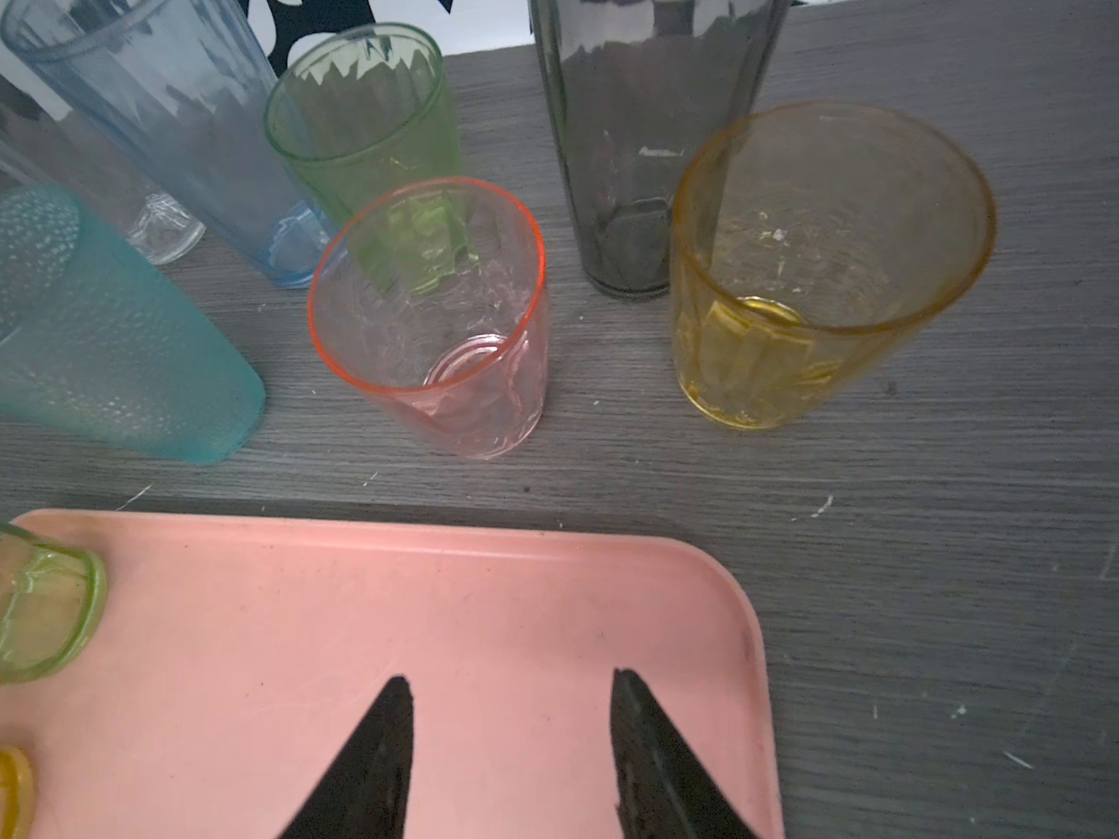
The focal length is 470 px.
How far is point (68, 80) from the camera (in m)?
0.174
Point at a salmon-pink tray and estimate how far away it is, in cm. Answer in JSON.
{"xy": [186, 732], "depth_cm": 20.3}
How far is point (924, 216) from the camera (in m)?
0.146
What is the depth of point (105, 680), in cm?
22.0
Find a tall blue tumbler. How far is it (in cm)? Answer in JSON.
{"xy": [162, 68], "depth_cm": 17.9}
